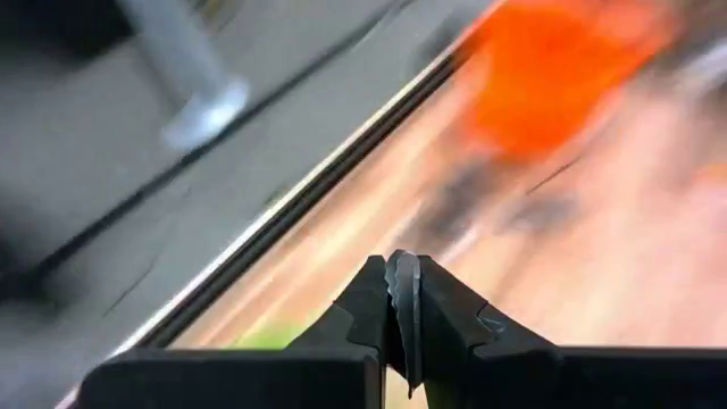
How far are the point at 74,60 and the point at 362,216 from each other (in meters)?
2.583

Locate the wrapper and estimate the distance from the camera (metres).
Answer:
(406, 340), 0.088 metres

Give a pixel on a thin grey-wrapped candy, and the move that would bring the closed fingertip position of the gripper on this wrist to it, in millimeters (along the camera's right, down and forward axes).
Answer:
(404, 298), offset (-1, 3, -20)

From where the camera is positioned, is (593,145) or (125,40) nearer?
(593,145)

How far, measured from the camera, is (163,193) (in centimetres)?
159.8

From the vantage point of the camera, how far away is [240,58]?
205.2cm

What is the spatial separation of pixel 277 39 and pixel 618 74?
2087mm

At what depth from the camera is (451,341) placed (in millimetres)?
72

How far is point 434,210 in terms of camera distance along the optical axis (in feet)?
1.483

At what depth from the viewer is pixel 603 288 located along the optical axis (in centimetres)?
39.0

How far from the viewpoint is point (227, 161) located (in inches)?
65.41

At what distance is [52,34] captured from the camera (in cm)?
201.4

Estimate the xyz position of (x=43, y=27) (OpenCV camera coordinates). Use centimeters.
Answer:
(-174.9, -97.6, 197.4)

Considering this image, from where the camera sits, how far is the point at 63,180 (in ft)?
5.547

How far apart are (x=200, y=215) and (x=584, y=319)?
1464mm

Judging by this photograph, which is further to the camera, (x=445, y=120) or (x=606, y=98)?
(x=445, y=120)

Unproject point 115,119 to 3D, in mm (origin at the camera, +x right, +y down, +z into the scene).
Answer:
(-1297, -456, 1879)

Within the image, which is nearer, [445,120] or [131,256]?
[445,120]

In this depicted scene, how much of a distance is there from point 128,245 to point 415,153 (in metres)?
1.427
